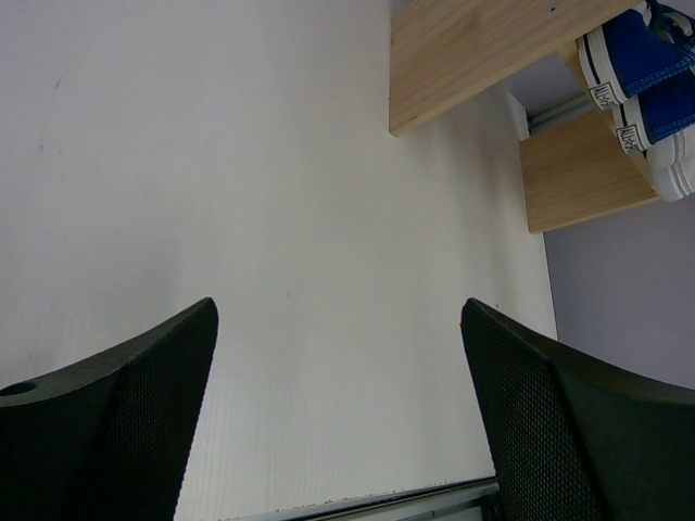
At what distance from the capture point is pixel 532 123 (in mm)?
935

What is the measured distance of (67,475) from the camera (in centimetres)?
7.0

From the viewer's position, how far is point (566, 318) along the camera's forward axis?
84.2 cm

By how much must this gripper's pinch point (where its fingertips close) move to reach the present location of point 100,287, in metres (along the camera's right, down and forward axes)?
(-0.151, -0.003, 0.114)

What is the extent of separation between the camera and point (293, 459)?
12.97 inches

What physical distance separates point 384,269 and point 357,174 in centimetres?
10.9

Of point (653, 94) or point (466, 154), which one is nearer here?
point (653, 94)

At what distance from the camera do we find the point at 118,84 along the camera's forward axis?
0.303 m

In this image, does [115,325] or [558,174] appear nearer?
[115,325]

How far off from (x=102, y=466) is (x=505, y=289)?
0.643 m

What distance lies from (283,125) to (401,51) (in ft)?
0.832

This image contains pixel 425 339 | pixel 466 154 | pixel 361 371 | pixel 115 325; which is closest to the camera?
pixel 115 325

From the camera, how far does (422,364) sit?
470 mm

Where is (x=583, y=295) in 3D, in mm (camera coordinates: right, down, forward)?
(460, 64, 828)

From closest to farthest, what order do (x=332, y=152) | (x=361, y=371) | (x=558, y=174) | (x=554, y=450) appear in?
(x=554, y=450) → (x=361, y=371) → (x=332, y=152) → (x=558, y=174)

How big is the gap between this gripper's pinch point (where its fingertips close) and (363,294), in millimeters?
280

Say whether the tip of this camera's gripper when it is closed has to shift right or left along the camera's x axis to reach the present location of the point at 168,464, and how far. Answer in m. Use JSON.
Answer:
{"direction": "left", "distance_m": 0.044}

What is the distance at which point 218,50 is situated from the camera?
37.4 cm

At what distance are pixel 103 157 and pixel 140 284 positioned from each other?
0.089m

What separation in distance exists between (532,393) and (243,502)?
26.4 centimetres

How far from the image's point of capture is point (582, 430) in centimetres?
7.8

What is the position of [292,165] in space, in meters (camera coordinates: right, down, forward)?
(-0.053, -0.092, 0.402)

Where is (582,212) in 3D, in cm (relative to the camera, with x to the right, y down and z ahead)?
(39.5, -8.6, 71.4)

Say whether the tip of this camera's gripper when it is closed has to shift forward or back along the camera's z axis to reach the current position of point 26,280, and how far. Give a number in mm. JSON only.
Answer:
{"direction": "forward", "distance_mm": 88}

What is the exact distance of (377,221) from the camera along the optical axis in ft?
1.546

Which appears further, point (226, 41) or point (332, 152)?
point (332, 152)

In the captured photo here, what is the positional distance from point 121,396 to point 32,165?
0.774ft
